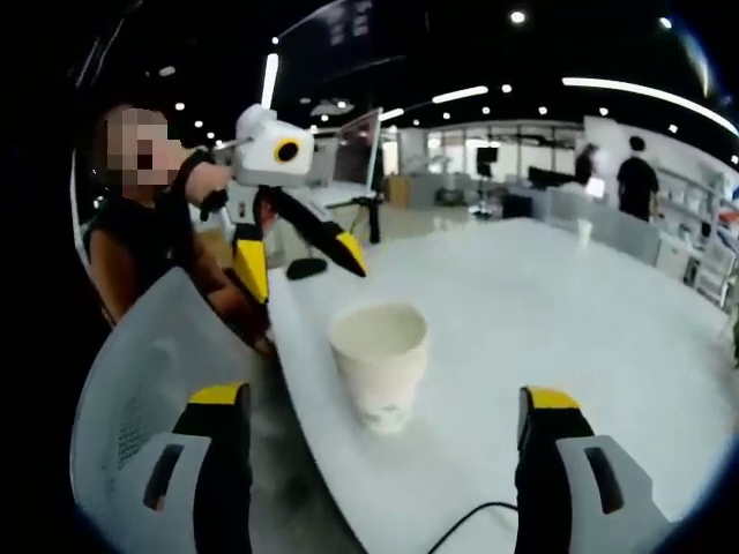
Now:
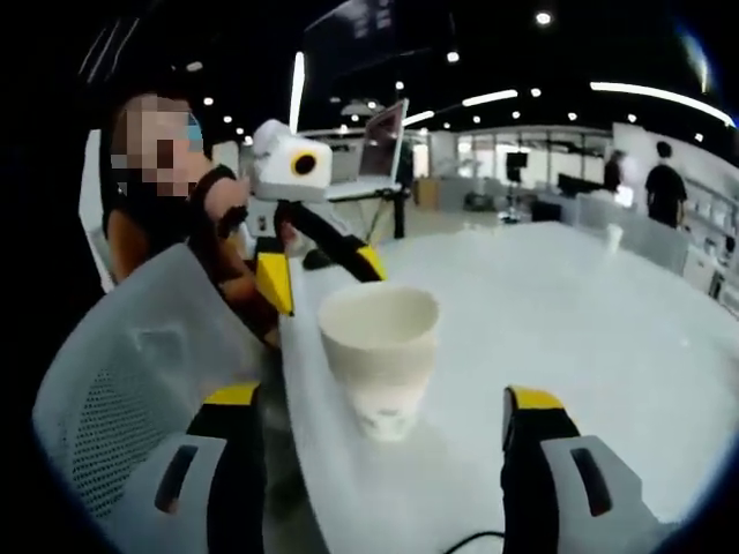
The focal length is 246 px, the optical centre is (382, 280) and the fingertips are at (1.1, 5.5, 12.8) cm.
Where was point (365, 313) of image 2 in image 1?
[362, 328]
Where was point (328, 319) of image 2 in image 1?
[334, 335]
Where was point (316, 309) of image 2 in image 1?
[317, 324]
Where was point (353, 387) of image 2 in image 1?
[358, 390]
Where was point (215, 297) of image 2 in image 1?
[205, 308]
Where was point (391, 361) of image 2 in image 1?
[390, 369]
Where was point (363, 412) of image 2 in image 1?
[366, 410]
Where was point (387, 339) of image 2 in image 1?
[385, 350]
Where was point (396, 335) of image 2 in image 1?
[392, 346]
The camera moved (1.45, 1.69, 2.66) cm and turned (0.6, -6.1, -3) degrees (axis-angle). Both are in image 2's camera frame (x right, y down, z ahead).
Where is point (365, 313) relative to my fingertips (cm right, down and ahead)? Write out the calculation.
Same point in image 1: (362, 328)
Lens distortion: small
Without the rotation = (362, 328) rotated by (-0.6, 6.1, 3) degrees = (386, 330)
Disparity in x = 386 − 365 = 21 px
Pixels from centre = 386 − 382 = 4 px
Depth = (focal length × move right − pixels from centre × move ahead) ÷ disparity = (246 × 1.45 − 4 × 2.66) ÷ 21 = (356.7 − 10.64) ÷ 21 = 346.06 ÷ 21 = 16.5 cm
Right of the camera = (x − centre x) × depth ÷ focal length = (365 − 382) × 16.5 ÷ 246 = -1.1 cm
Down from the camera = (y − centre y) × depth ÷ focal length = (313 − 280) × 16.5 ÷ 246 = 2.2 cm
Offset = (right, down, depth) − fingertips = (-1.1, 2.2, 16.5) − (1.1, 5.5, 12.8) = (-2.2, -3.3, 3.7) cm
Would closing now pinch that exact spot? no
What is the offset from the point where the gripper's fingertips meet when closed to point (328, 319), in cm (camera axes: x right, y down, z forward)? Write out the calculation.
Same point in image 1: (334, 335)
Lens distortion: small
Without the rotation = (334, 335) rotated by (-0.6, 6.1, 3) degrees = (358, 335)
Disparity in x = 358 − 328 = 30 px
Pixels from centre = 358 − 382 = -24 px
Depth = (focal length × move right − pixels from centre × move ahead) ÷ disparity = (246 × 1.45 − (-24) × 2.66) ÷ 30 = (356.7 − (-63.84)) ÷ 30 = 420.54 ÷ 30 = 14.0 cm
Right of the camera = (x − centre x) × depth ÷ focal length = (328 − 382) × 14.0 ÷ 246 = -3.1 cm
Down from the camera = (y − centre y) × depth ÷ focal length = (319 − 280) × 14.0 ÷ 246 = 2.2 cm
Offset = (right, down, depth) − fingertips = (-3.1, 2.2, 14.0) − (1.1, 5.5, 12.8) = (-4.2, -3.3, 1.2) cm
Would closing now pinch that exact spot? no
